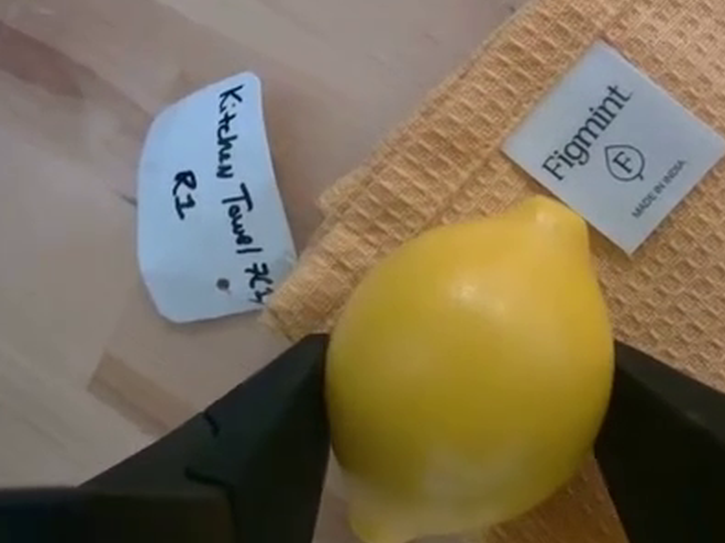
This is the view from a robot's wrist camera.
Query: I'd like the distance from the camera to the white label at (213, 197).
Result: 12.4 cm
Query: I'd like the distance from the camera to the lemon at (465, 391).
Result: 8.0 cm
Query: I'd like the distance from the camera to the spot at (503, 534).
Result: 11.1 cm
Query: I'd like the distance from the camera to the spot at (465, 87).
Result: 10.5 cm
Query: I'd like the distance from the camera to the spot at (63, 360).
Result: 14.6 cm
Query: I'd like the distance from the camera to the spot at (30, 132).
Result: 14.8 cm
